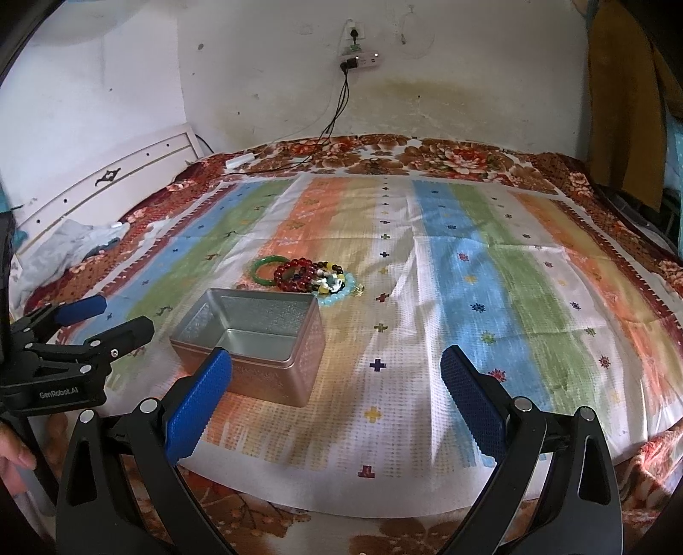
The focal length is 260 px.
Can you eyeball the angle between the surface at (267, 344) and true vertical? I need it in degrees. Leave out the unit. 86
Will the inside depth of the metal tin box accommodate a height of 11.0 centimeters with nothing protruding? No
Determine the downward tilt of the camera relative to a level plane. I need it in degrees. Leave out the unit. 37
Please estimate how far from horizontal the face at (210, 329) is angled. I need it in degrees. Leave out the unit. 87
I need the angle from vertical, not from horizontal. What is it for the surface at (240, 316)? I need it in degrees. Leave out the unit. 4
